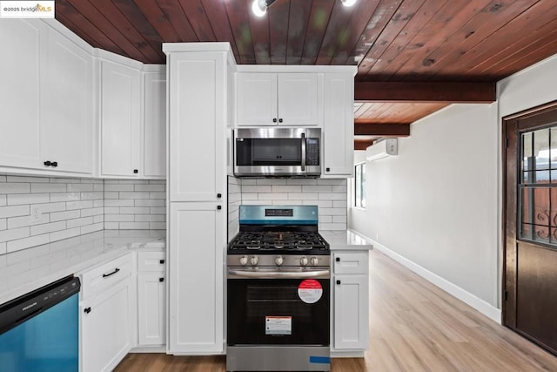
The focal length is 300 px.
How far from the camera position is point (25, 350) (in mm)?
1366

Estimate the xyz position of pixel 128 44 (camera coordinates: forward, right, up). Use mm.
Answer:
(2316, -1147, 1077)

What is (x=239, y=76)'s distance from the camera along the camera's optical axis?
2.68 m

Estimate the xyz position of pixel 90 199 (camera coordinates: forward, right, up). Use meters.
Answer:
(2.70, -1.67, -0.12)

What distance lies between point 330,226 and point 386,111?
214 cm

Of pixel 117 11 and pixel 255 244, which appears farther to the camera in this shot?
pixel 255 244

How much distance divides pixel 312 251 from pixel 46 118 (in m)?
1.92

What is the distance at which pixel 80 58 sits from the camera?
7.23 ft

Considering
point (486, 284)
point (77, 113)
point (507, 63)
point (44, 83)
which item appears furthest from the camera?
point (486, 284)

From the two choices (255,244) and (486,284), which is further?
(486,284)

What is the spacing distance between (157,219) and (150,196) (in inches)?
9.2

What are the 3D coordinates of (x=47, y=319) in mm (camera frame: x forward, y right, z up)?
(1498, -1142, -658)

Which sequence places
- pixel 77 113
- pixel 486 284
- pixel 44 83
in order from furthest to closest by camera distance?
pixel 486 284 > pixel 77 113 > pixel 44 83

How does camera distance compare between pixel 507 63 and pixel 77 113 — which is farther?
pixel 507 63

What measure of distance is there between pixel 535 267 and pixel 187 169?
3105 millimetres

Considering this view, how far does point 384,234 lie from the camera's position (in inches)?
246

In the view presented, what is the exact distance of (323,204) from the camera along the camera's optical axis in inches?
117

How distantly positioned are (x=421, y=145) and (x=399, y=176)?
899 millimetres

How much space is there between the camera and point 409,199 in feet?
16.9

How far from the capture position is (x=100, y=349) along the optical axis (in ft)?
6.44

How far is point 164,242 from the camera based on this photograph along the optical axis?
7.80 feet

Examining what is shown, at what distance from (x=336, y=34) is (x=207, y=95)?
3.39 feet

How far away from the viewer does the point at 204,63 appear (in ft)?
7.47
